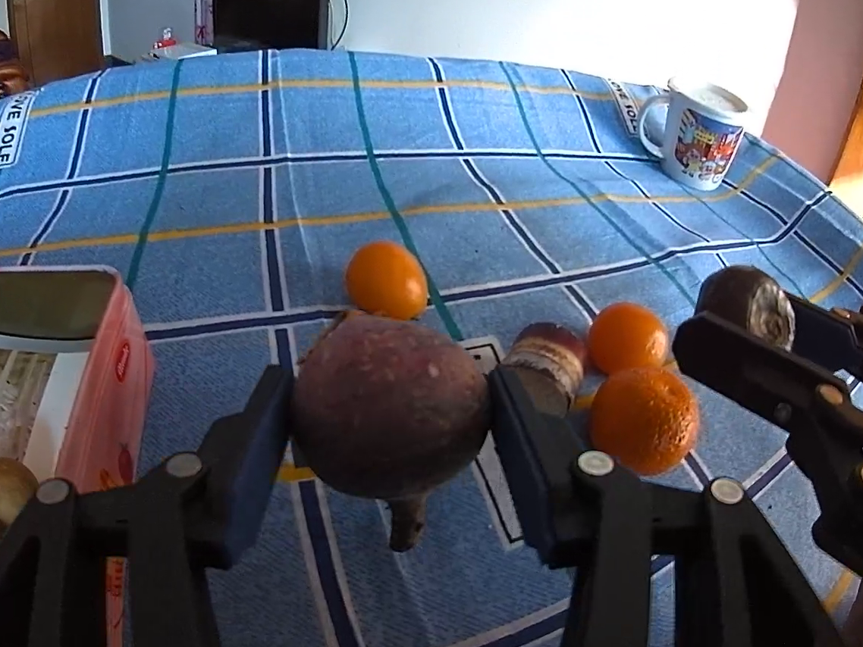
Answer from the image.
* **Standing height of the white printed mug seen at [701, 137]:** 8.9 cm
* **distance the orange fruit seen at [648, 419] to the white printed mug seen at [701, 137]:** 35.4 cm
